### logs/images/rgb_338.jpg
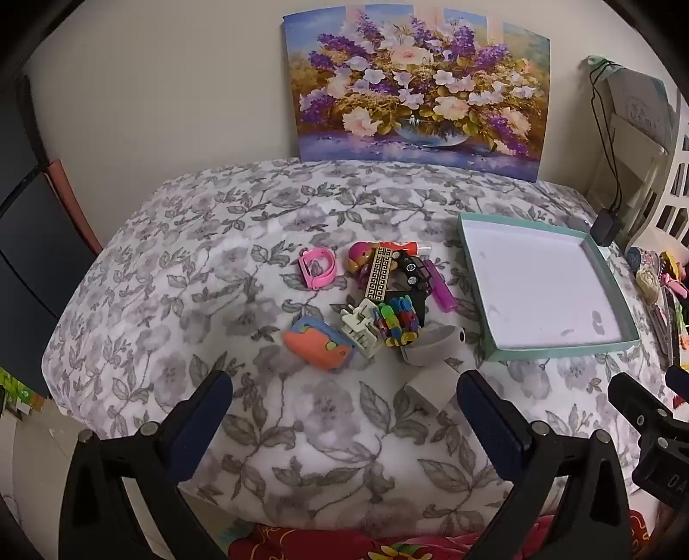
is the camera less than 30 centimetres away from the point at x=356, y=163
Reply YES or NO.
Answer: NO.
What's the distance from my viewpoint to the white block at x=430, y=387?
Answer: That's 22.3 centimetres.
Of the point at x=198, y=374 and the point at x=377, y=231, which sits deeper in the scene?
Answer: The point at x=377, y=231, I'd say.
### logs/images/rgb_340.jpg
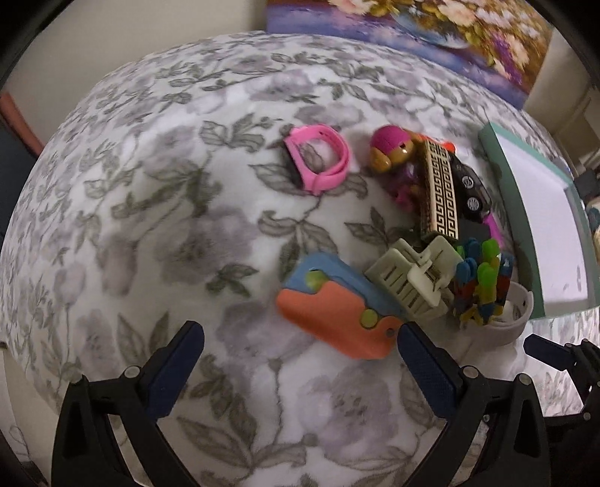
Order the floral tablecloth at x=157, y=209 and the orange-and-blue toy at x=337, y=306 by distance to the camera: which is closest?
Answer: The orange-and-blue toy is closer.
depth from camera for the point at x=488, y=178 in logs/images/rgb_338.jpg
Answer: Close to 49.2 centimetres.
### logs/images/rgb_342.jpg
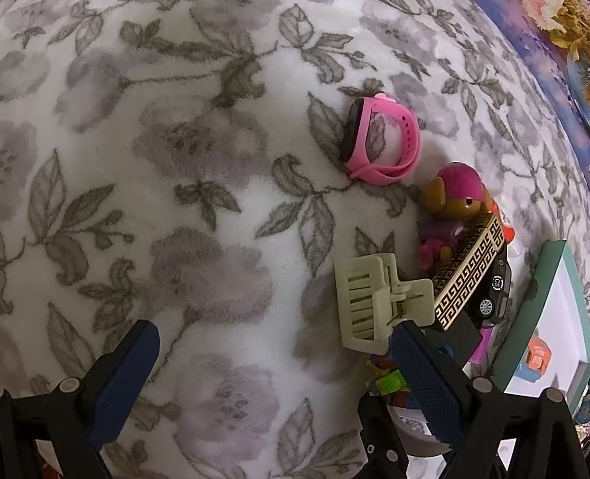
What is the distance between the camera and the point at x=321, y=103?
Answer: It's 17.2 centimetres away.
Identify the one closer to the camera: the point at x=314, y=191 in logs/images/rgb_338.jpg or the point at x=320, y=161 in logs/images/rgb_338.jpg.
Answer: That would be the point at x=314, y=191 in logs/images/rgb_338.jpg.
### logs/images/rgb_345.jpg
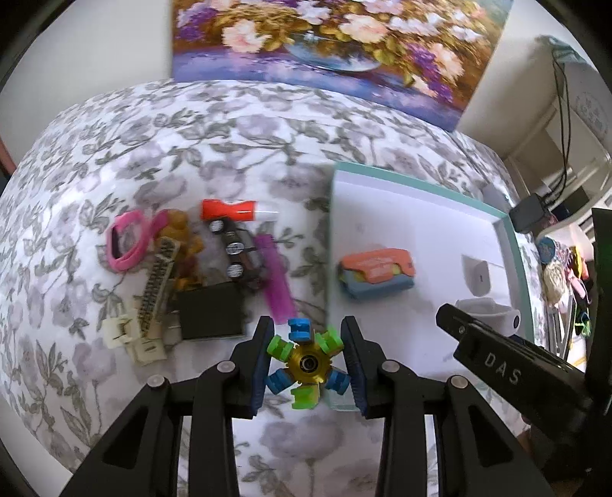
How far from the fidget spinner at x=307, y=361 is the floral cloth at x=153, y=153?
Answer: About 30.8 centimetres apart.
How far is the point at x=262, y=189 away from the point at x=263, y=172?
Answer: Best guess: 2.4 centimetres.
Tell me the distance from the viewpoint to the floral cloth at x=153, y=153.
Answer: Approximately 23.7 centimetres.
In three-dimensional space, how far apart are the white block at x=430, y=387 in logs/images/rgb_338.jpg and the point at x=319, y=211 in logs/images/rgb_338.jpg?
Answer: Around 32.5 centimetres.
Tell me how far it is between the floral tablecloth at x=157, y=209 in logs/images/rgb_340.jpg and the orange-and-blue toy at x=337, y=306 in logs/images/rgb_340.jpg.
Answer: Roughly 15.7 centimetres.
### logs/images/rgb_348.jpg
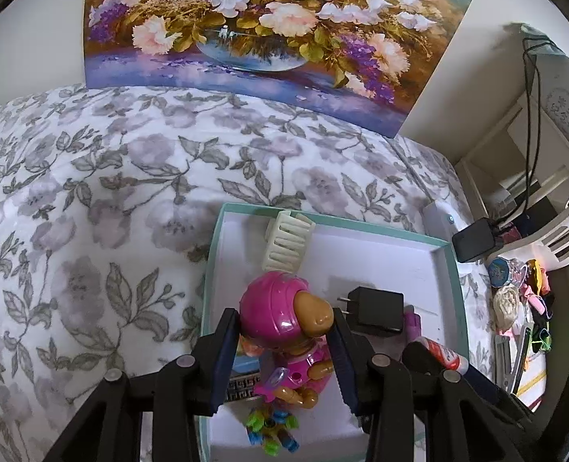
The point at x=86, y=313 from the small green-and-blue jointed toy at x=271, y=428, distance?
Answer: Approximately 18.6 centimetres.
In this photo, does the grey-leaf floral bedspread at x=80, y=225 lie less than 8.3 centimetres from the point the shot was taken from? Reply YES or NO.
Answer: NO.
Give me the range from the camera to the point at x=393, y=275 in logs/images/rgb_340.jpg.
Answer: Estimated at 12.5 centimetres.
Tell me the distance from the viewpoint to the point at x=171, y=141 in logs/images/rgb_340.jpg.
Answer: Maybe 18.4 centimetres.
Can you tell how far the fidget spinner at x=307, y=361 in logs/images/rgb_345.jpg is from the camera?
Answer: The fidget spinner at x=307, y=361 in logs/images/rgb_345.jpg sits about 9.6 centimetres away.
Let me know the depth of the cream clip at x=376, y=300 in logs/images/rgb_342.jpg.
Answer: Estimated at 13.5 centimetres.
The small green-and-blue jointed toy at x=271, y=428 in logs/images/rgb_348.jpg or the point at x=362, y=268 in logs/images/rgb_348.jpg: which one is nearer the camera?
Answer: Looks like the small green-and-blue jointed toy at x=271, y=428 in logs/images/rgb_348.jpg.
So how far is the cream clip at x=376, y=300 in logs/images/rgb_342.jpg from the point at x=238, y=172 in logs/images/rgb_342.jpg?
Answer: ~9.7 centimetres
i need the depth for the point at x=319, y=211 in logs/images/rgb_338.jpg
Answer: That's 42.4 centimetres.
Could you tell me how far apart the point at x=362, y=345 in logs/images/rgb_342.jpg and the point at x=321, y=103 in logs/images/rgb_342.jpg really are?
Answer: Looks like 14.5 centimetres.
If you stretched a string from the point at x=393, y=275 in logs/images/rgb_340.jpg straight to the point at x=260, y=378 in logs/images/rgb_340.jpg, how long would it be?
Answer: My estimate is 10.1 centimetres.
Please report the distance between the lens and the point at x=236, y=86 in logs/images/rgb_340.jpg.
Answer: The point at x=236, y=86 in logs/images/rgb_340.jpg sits about 19.2 centimetres away.
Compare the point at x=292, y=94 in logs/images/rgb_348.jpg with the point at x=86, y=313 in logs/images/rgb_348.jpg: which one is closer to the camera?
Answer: The point at x=86, y=313 in logs/images/rgb_348.jpg is in front.
